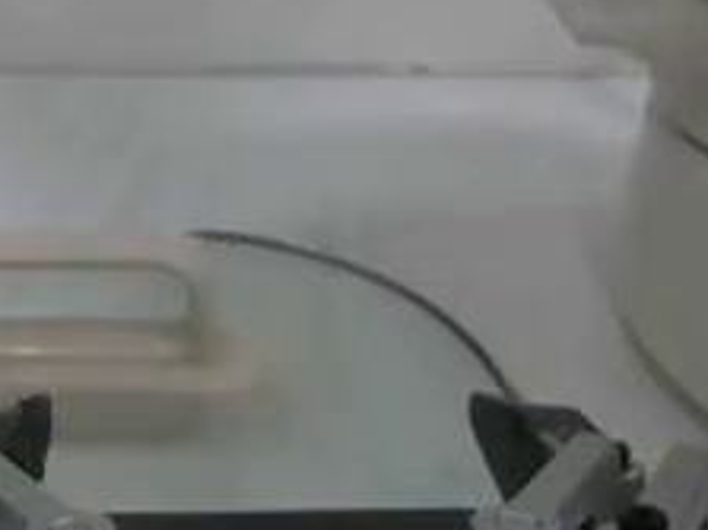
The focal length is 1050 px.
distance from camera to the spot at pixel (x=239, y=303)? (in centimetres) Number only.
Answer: 41.0
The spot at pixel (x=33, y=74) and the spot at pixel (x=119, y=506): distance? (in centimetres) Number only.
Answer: 45.3
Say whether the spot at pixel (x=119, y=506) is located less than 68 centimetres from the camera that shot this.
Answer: yes
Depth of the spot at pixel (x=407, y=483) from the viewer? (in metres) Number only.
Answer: 0.330
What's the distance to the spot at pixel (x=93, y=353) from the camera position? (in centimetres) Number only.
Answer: 31.4
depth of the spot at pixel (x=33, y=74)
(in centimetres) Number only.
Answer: 68.8
